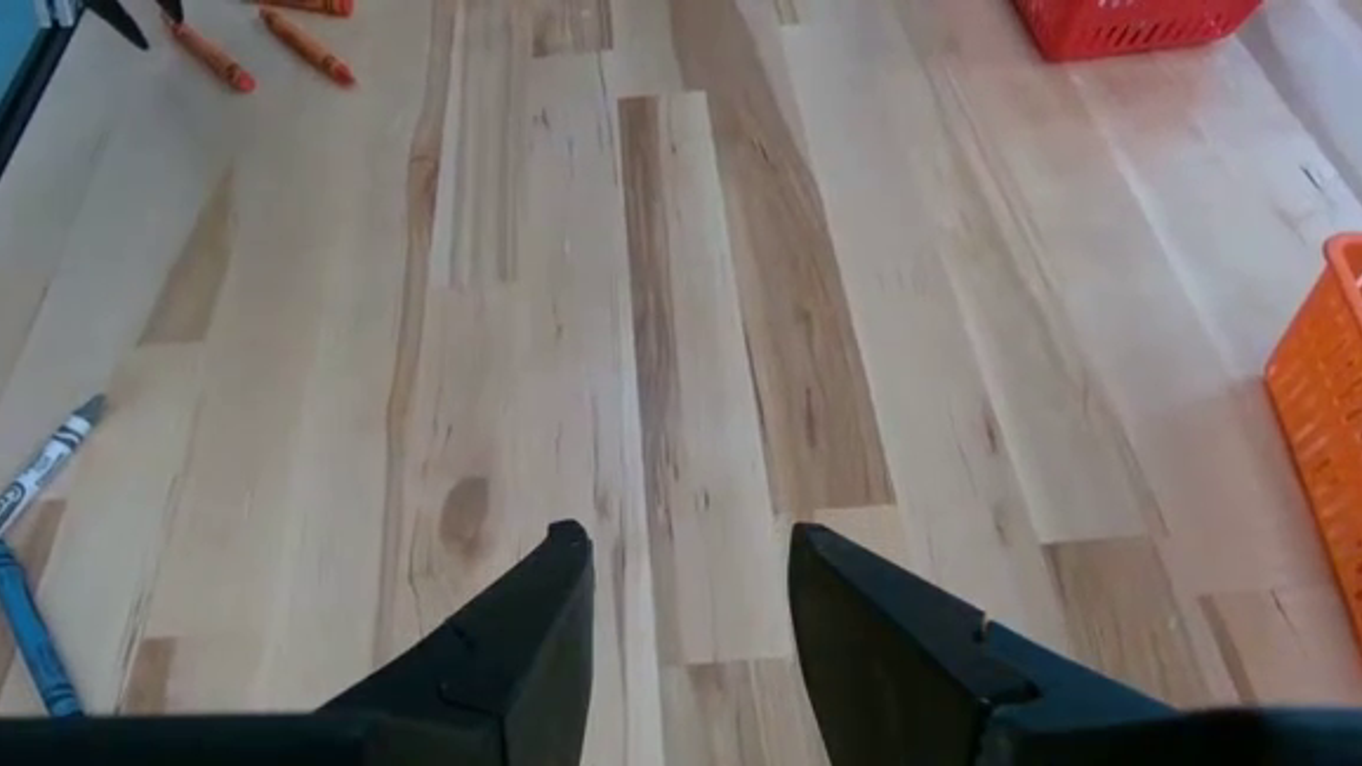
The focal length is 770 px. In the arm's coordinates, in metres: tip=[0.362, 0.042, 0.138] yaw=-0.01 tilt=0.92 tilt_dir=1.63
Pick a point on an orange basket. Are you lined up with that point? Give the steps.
Orange basket: pixel (1320, 357)
Spot straight below the gripper: (706, 738)
Error right in the picture: about 0.206 m
Error up in the picture: about 0.109 m
Picture right, in the arm's axes = (cos(yaw), sin(yaw)) = (cos(-0.01), sin(-0.01)) = (1.000, -0.010)
Picture up, in the arm's axes = (-sin(yaw), cos(yaw)) = (0.010, 1.000)
Move = error right * picture right + error up * picture up = 0.206 * (1.000, -0.010) + 0.109 * (0.010, 1.000) = (0.207, 0.107) m
Target = tip + move = (0.362, 0.042) + (0.207, 0.107) = (0.569, 0.149) m
Distance to move = sqrt(0.207^2 + 0.107^2) = 0.233 m
Lined up (within 0.02 m)? 0.233 >= 0.02, so no
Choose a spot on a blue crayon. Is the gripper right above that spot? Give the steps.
Blue crayon: pixel (8, 573)
Spot straight below the gripper: (706, 738)
Error right in the picture: about -0.246 m
Error up in the picture: about 0.054 m
Picture right, in the arm's axes = (cos(yaw), sin(yaw)) = (cos(-0.01), sin(-0.01)) = (1.000, -0.010)
Picture up, in the arm's axes = (-sin(yaw), cos(yaw)) = (0.010, 1.000)
Move = error right * picture right + error up * picture up = -0.246 * (1.000, -0.010) + 0.054 * (0.010, 1.000) = (-0.245, 0.056) m
Target = tip + move = (0.362, 0.042) + (-0.245, 0.056) = (0.117, 0.098) m
Distance to move = sqrt((-0.245)^2 + 0.056^2) = 0.251 m
Lined up (within 0.02 m)? 0.251 >= 0.02, so no
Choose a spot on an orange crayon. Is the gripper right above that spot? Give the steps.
Orange crayon: pixel (316, 55)
Spot straight below the gripper: (706, 738)
Error right in the picture: about -0.195 m
Error up in the picture: about 0.346 m
Picture right, in the arm's axes = (cos(yaw), sin(yaw)) = (cos(-0.01), sin(-0.01)) = (1.000, -0.010)
Picture up, in the arm's axes = (-sin(yaw), cos(yaw)) = (0.010, 1.000)
Move = error right * picture right + error up * picture up = -0.195 * (1.000, -0.010) + 0.346 * (0.010, 1.000) = (-0.192, 0.348) m
Target = tip + move = (0.362, 0.042) + (-0.192, 0.348) = (0.170, 0.390) m
Distance to move = sqrt((-0.192)^2 + 0.348^2) = 0.397 m
Lined up (within 0.02 m)? 0.397 >= 0.02, so no
